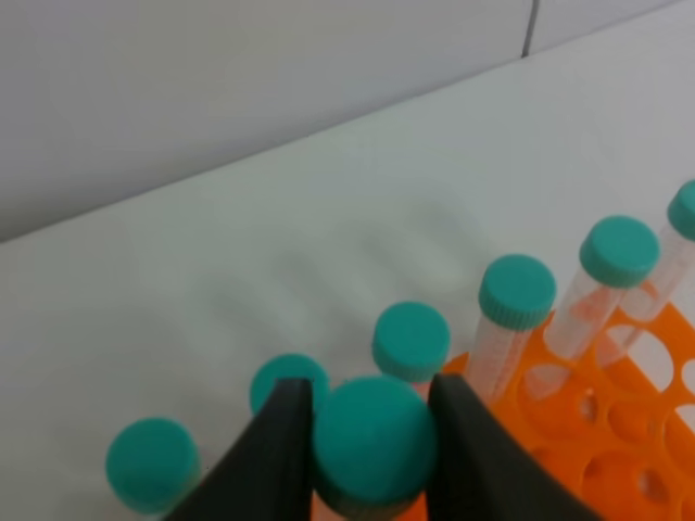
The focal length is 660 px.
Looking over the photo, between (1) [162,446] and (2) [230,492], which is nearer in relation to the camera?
(2) [230,492]

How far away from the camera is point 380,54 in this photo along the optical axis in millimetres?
378

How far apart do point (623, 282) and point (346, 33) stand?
22.2 cm

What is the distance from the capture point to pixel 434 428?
10.9cm

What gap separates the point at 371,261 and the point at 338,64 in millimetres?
118

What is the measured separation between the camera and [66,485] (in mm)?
262

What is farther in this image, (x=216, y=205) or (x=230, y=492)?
(x=216, y=205)

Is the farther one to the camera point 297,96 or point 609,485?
point 297,96

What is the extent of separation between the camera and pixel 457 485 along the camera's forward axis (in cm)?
9.7

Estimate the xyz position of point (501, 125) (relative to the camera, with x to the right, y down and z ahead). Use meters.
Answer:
(0.086, -0.082, 0.387)

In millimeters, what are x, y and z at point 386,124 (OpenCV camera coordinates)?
(19, -82, 385)

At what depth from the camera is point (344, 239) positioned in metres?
0.335

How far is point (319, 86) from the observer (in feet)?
1.227

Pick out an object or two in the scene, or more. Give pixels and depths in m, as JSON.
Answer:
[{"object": "test tube", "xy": [375, 433], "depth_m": 0.103}]

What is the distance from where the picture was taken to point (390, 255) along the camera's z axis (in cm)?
33.0

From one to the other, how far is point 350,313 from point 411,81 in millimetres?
170

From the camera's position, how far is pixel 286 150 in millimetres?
370

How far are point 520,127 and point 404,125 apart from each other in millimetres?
68
